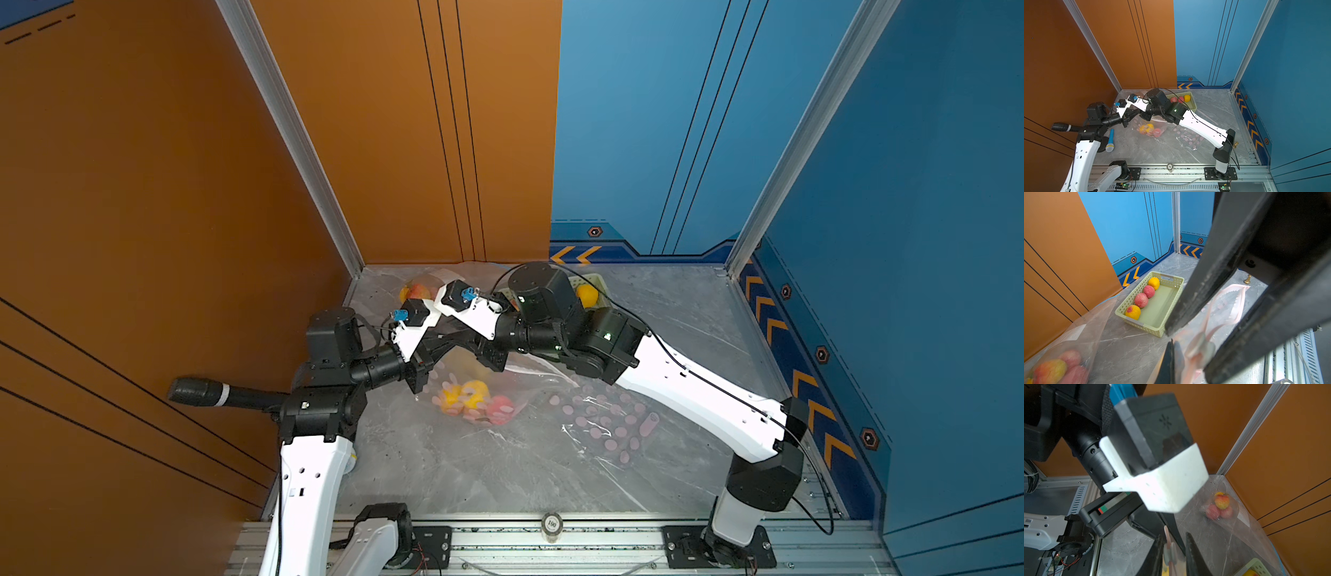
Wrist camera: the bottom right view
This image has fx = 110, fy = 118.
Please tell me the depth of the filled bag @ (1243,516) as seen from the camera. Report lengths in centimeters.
44.2 cm
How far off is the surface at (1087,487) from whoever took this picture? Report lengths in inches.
20.5 in
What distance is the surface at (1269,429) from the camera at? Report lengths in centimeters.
50.2 cm
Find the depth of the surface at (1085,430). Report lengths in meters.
0.125 m
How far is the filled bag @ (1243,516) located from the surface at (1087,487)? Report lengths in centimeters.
71.6 cm
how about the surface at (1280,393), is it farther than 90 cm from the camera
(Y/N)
N
